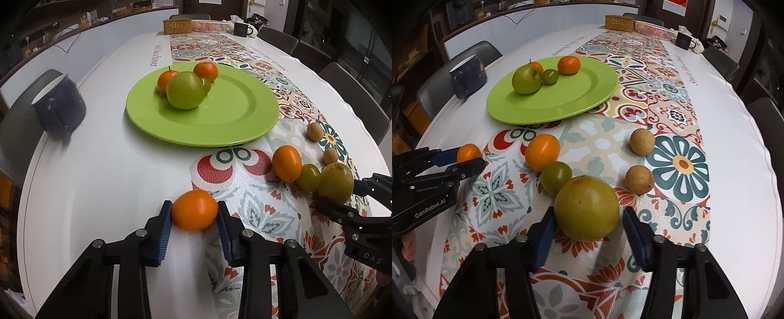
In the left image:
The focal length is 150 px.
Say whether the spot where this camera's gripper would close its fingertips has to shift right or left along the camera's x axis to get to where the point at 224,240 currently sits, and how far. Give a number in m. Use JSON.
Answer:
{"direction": "right", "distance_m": 0.019}

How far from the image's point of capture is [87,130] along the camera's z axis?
0.182m

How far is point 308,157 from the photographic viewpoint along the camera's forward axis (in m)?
0.157

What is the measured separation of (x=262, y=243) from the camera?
0.220 ft

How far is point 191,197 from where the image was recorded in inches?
4.15

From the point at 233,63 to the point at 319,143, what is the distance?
0.279 m

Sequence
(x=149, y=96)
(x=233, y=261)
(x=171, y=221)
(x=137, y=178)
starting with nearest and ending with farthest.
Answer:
(x=233, y=261)
(x=171, y=221)
(x=137, y=178)
(x=149, y=96)

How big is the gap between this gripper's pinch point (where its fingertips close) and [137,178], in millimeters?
62

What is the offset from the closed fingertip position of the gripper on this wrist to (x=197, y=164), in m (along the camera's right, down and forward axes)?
(0.004, -0.037, 0.020)

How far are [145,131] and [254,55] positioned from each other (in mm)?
481

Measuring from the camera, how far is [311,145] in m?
0.168

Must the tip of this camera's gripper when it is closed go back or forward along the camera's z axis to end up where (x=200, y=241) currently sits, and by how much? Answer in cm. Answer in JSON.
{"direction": "back", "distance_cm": 1.8}

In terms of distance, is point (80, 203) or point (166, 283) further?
point (80, 203)

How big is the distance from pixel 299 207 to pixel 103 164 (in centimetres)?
21.9

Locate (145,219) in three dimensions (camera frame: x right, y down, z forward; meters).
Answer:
(-0.043, 0.046, 0.122)

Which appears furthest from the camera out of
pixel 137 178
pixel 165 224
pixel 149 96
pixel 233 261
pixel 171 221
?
pixel 149 96

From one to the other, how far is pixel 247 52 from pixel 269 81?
0.243m

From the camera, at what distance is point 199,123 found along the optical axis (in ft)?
0.564

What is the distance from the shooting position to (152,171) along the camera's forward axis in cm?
14.7

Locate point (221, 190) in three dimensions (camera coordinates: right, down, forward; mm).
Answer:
(25, 22, 136)

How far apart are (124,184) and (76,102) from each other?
16.9 cm

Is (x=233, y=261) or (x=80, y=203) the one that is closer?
(x=233, y=261)

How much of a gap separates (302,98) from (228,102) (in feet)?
0.651

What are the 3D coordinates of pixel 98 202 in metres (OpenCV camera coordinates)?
(-0.097, 0.036, 0.127)

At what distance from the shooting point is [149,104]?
0.602 feet

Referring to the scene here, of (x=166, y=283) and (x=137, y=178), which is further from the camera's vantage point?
(x=137, y=178)

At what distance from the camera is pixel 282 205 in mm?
127
